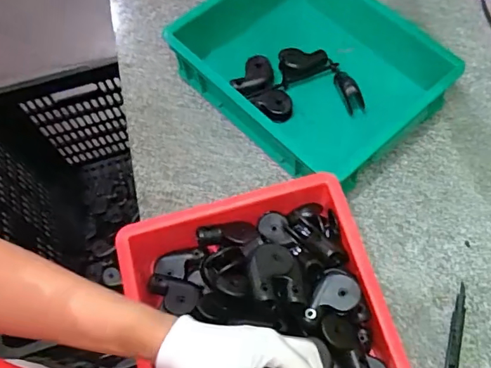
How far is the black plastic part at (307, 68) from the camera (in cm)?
73.5
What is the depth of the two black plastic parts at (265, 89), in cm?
71.1
